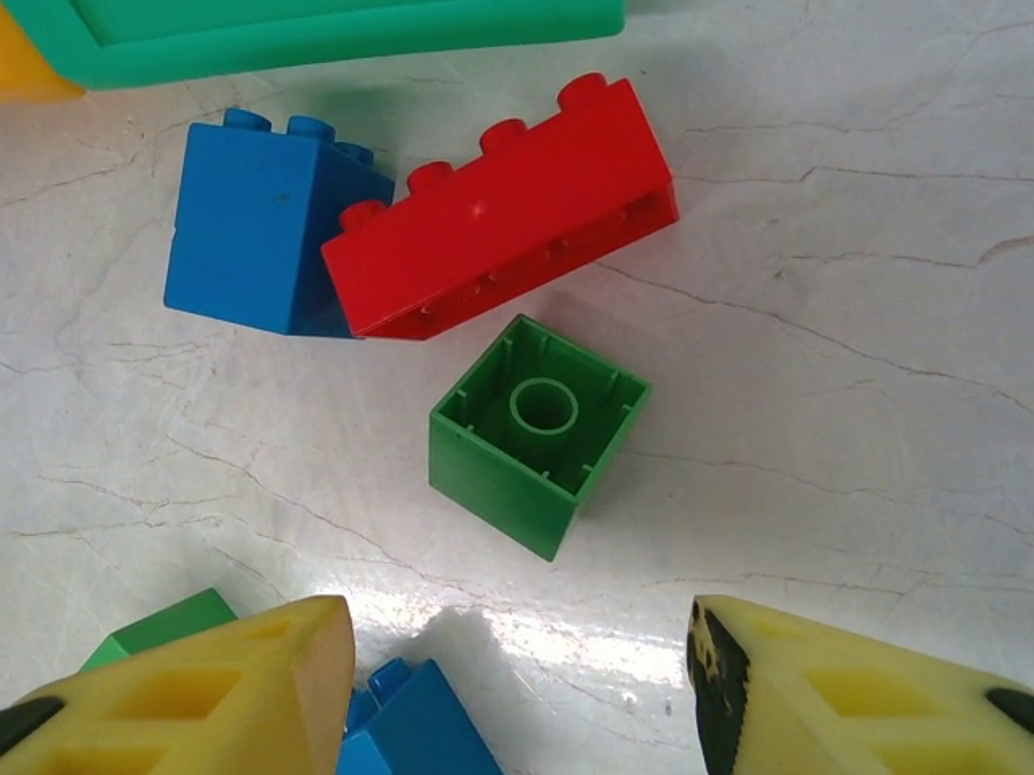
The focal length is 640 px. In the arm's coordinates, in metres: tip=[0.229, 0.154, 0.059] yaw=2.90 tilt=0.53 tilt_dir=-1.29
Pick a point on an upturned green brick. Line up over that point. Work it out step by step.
Upturned green brick: at (533, 428)
Where the gripper would land: (581, 546)
Offset right in the picture ≈ -0.004 m
Offset up in the picture ≈ 0.028 m
Picture right, in the arm's axes = (cos(yaw), sin(yaw)) = (cos(2.90), sin(2.90)) = (-0.971, 0.239)
Picture up, in the arm's axes = (-sin(yaw), cos(yaw)) = (-0.239, -0.971)
Move = offset right × picture right + offset up × picture up = -0.004 × (-0.971, 0.239) + 0.028 × (-0.239, -0.971) = (-0.003, -0.028) m
New position = tip + move = (0.229, 0.154) + (-0.003, -0.028) = (0.226, 0.126) m
Distance to move = √((-0.003)² + (-0.028)²) = 0.028 m
Already lined up (within 0.02 m)? 0.028 ≥ 0.02, so no
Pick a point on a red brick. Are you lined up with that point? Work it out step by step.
Red brick: at (501, 210)
Where the gripper would land: (581, 546)
Offset right in the picture ≈ -0.007 m
Offset up in the picture ≈ 0.066 m
Picture right, in the arm's axes = (cos(yaw), sin(yaw)) = (cos(2.90), sin(2.90)) = (-0.971, 0.239)
Picture up, in the arm's axes = (-sin(yaw), cos(yaw)) = (-0.239, -0.971)
Move = offset right × picture right + offset up × picture up = -0.007 × (-0.971, 0.239) + 0.066 × (-0.239, -0.971) = (-0.009, -0.066) m
New position = tip + move = (0.229, 0.154) + (-0.009, -0.066) = (0.220, 0.088) m
Distance to move = √((-0.009)² + (-0.066)²) = 0.067 m
Lined up (within 0.02 m)? 0.067 ≥ 0.02, so no
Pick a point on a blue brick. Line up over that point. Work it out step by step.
Blue brick: at (267, 226)
Where the gripper would land: (581, 546)
Offset right in the picture ≈ -0.055 m
Offset up in the picture ≈ 0.068 m
Picture right, in the arm's axes = (cos(yaw), sin(yaw)) = (cos(2.90), sin(2.90)) = (-0.971, 0.239)
Picture up, in the arm's axes = (-sin(yaw), cos(yaw)) = (-0.239, -0.971)
Move = offset right × picture right + offset up × picture up = -0.055 × (-0.971, 0.239) + 0.068 × (-0.239, -0.971) = (0.037, -0.079) m
New position = tip + move = (0.229, 0.154) + (0.037, -0.079) = (0.266, 0.075) m
Distance to move = √(0.037² + (-0.079)²) = 0.087 m
Already lined up (within 0.02 m)? 0.087 ≥ 0.02, so no
